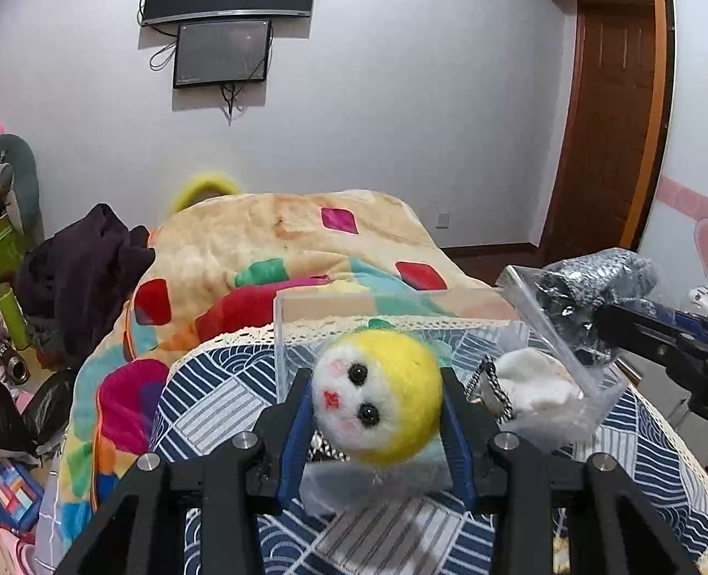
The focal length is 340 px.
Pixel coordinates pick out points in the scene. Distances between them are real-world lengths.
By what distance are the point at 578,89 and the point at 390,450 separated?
2457mm

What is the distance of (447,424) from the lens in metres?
0.093

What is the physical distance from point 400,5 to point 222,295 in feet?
5.109

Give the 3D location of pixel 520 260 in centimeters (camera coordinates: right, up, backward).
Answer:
(114.6, 19.1, -210.6)

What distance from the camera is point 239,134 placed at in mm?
1293

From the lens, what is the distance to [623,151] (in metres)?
1.351

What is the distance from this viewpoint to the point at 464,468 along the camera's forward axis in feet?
0.231

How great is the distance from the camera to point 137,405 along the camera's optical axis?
0.378 meters

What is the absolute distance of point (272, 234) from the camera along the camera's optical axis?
69.6 centimetres

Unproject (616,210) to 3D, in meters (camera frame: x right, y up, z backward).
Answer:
(1.530, 0.468, -1.490)

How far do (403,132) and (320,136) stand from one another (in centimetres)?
42.3

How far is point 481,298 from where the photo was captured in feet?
1.094

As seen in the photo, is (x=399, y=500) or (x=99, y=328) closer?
(x=399, y=500)

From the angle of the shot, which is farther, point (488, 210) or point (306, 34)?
point (488, 210)

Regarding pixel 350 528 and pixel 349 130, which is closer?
pixel 350 528

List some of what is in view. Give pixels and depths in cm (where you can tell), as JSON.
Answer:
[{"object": "wooden door", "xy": [616, 121], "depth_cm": 134.0}, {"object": "clear plastic bin", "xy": [290, 338]}, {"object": "chain", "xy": [491, 393]}, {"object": "colourful blanket", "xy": [290, 246], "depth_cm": 65.8}]

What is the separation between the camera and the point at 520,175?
6.317 feet

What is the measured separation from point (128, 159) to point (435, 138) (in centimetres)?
150.6
